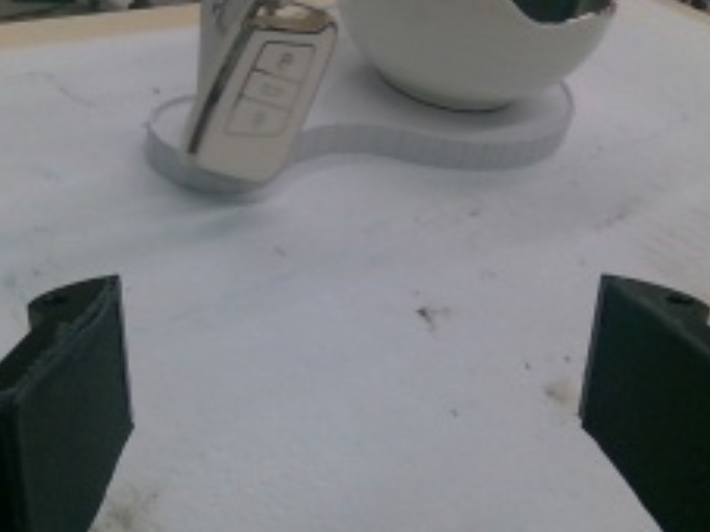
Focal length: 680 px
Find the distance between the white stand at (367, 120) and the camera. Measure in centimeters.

~31.6 cm.

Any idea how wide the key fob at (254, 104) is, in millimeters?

~38 mm.

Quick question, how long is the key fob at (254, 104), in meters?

~0.068 m.

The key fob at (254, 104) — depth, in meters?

~0.252 m.

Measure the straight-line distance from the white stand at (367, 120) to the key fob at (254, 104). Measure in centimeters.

~8.1 cm.

